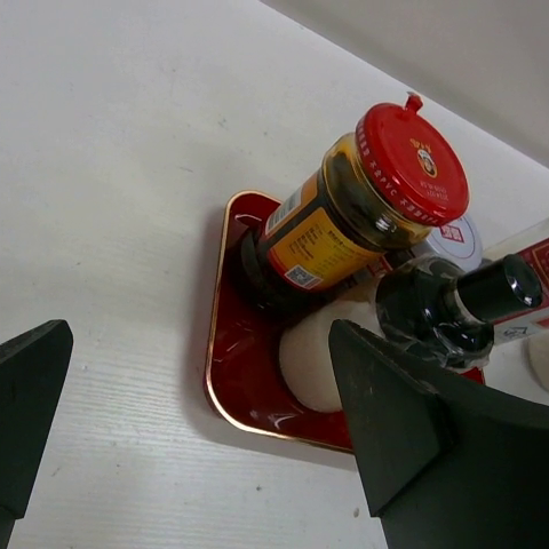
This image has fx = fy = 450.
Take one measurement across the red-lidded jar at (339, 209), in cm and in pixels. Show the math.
Physical span ≈ 13.9 cm
Endpoints: (234, 276), (446, 142)
Apparent span = √((446 - 234)² + (276 - 142)²) = 251 px
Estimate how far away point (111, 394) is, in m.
0.235
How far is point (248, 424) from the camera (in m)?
0.253
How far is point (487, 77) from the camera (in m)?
0.577
